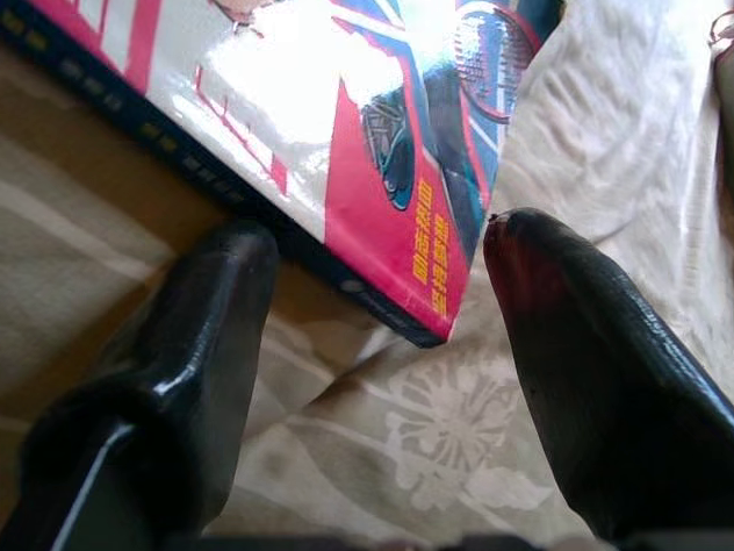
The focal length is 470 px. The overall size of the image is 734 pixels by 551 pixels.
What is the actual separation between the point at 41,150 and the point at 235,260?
3.6cm

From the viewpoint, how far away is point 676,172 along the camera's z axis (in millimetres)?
398

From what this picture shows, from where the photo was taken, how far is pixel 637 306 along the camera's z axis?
0.064 meters

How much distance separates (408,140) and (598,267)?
0.216 ft

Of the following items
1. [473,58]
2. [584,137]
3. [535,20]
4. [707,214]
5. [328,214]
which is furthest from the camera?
[707,214]

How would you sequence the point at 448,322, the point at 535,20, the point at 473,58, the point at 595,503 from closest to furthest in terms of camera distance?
the point at 595,503 < the point at 448,322 < the point at 473,58 < the point at 535,20

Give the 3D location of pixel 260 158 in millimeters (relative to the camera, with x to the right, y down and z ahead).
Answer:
(-20, -21, 85)

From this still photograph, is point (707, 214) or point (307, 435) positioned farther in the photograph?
point (707, 214)

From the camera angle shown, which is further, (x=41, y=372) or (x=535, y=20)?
(x=535, y=20)

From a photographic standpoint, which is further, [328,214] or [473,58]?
[473,58]

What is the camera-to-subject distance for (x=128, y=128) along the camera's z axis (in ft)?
0.257

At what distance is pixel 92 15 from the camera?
6.6 cm

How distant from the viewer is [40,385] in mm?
75

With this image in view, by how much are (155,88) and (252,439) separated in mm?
72

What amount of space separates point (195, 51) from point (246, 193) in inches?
0.97

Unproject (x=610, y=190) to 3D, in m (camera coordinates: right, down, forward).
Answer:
(0.148, -0.052, 0.283)

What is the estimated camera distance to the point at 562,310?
7.2 centimetres

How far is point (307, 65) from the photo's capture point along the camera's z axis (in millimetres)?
97

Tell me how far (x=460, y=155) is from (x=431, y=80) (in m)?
0.023

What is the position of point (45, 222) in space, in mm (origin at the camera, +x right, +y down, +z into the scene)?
(-53, -9, 75)

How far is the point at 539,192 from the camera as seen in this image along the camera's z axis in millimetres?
218

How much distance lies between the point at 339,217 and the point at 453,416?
75 mm

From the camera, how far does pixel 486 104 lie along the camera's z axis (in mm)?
160
